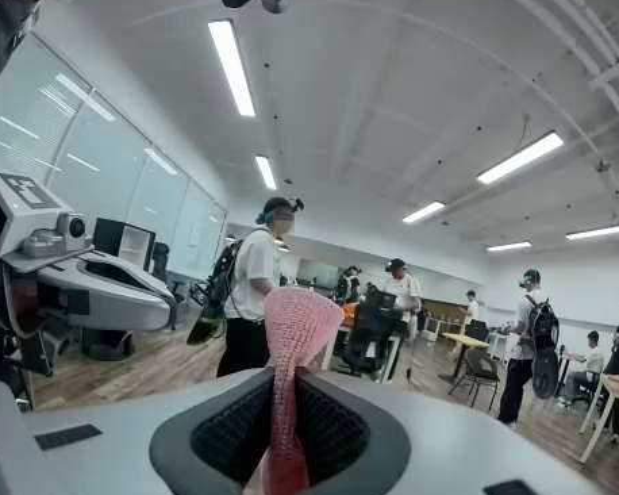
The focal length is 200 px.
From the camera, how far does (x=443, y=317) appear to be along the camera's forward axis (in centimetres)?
563.3

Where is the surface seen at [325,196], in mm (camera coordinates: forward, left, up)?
(5332, -412, 1329)

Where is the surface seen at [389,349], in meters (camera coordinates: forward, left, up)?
(2.042, -0.908, -1.110)

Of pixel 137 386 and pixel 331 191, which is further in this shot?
pixel 331 191

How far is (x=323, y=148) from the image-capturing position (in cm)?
382.2

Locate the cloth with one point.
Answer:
[296, 323]

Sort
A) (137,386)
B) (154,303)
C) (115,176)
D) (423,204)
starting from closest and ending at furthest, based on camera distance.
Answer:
1. (154,303)
2. (137,386)
3. (115,176)
4. (423,204)

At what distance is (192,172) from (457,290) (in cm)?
735.0

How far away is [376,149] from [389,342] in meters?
3.181

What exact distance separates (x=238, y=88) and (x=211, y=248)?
3543 millimetres

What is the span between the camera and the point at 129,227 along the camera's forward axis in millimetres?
1389

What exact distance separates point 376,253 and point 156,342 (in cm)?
500.0

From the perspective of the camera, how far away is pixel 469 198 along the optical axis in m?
3.609

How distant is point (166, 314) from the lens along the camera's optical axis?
0.421 ft

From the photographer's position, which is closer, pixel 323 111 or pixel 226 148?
pixel 323 111

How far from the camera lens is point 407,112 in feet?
8.493

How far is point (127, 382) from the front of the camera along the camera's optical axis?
1027 mm

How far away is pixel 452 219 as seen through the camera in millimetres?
4671
